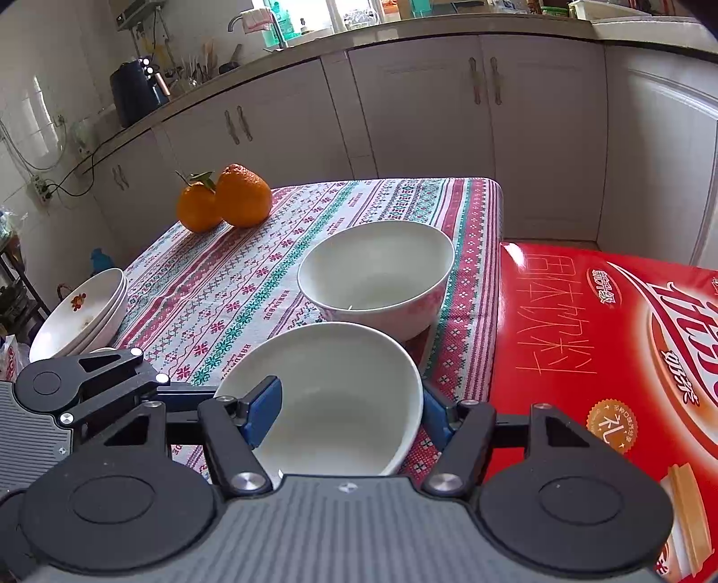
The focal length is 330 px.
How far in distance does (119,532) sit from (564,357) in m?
0.250

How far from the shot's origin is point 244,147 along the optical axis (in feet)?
3.552

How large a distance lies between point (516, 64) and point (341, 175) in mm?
678

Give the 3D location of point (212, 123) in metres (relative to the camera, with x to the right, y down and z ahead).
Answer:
(-0.501, -0.686, 1.035)

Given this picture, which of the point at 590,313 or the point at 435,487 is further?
the point at 590,313

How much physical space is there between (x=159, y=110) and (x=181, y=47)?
622 millimetres

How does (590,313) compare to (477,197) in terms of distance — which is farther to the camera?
(477,197)

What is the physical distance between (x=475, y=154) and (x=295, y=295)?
0.841 m

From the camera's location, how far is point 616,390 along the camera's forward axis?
0.165 metres

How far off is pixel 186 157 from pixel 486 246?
1.311 meters

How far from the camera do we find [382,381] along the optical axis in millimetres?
161

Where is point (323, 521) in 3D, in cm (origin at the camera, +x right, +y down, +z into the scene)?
(-0.4, 3.3, 4.4)

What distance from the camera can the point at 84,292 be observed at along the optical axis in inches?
15.28

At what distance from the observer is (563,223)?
906mm

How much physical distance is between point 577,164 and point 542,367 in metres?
0.921

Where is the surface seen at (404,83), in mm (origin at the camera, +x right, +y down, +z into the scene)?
(164, -642, 790)

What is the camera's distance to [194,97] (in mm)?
951

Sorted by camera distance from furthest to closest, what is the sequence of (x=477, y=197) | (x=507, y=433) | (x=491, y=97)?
(x=491, y=97) > (x=477, y=197) > (x=507, y=433)

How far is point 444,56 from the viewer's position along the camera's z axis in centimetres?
69.6

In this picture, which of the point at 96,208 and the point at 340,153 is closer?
the point at 340,153

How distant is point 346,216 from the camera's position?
409mm

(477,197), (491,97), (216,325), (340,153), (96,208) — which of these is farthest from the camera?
(96,208)

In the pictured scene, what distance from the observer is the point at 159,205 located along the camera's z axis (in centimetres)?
140.4
